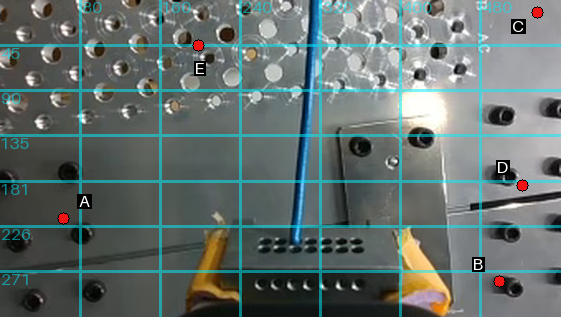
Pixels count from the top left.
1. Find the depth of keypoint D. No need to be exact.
251 millimetres
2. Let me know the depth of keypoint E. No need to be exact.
236 millimetres
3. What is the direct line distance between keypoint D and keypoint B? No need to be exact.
52 millimetres
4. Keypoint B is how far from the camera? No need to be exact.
256 millimetres
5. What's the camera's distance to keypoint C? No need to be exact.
240 millimetres
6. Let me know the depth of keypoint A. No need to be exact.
244 millimetres
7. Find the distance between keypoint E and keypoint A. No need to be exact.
106 millimetres
